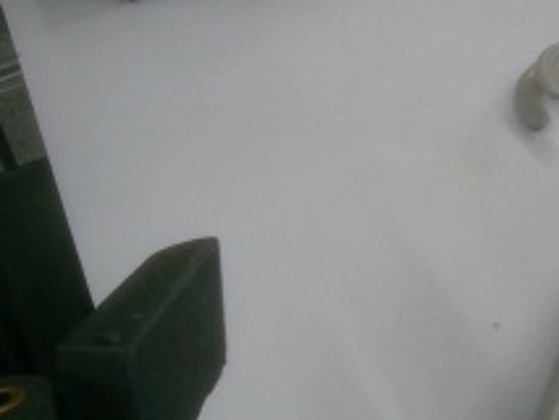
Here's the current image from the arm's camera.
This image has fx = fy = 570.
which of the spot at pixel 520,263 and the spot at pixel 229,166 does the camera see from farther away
the spot at pixel 229,166
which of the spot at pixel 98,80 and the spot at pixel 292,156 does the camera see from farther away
the spot at pixel 98,80
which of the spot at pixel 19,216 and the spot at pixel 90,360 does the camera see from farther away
the spot at pixel 19,216
